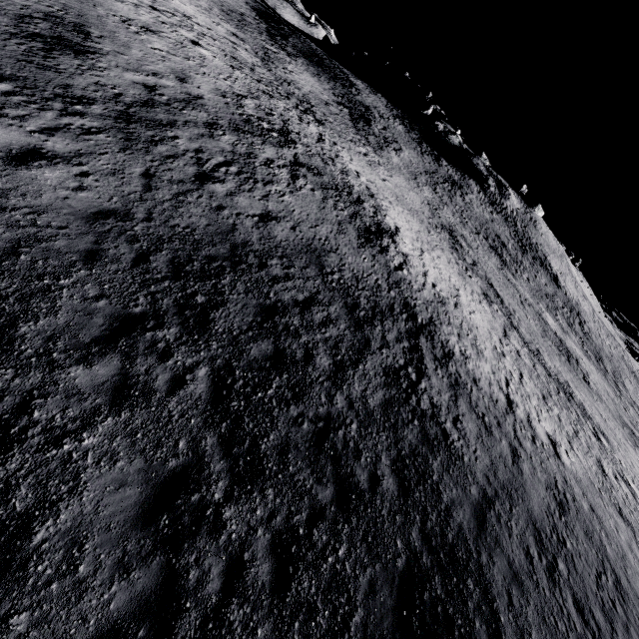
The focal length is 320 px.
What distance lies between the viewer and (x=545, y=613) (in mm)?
8852

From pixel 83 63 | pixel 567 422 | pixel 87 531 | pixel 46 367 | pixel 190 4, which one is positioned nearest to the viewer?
pixel 87 531

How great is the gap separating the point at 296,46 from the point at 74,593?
3104 inches

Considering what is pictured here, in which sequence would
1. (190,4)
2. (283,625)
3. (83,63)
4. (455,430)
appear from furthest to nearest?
(190,4) → (83,63) → (455,430) → (283,625)

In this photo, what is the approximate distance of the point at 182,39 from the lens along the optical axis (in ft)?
70.4

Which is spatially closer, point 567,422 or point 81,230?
point 81,230

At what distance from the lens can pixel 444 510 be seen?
9.38 m

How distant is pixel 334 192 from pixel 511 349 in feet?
56.2

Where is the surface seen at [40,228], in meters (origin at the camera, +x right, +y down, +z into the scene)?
(-7.38, -2.41, 8.45)

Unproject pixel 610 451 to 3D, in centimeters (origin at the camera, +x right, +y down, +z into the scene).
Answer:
(2092, 951, 2297)

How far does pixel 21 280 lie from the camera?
24.4ft

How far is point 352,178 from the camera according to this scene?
26.7 metres

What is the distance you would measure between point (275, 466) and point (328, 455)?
1604 mm

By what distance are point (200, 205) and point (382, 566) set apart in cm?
1287

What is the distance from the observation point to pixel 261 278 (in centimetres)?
1168

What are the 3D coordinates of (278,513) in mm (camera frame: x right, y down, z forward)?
(-923, 4326, 7117)

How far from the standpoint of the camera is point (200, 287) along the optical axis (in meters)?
10.0

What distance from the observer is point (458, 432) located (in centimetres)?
1212

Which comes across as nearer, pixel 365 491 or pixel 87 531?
pixel 87 531

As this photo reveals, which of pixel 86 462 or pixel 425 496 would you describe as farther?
pixel 425 496

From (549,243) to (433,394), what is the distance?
282 ft

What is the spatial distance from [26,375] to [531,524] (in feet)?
49.6

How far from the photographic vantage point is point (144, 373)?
7.57 metres
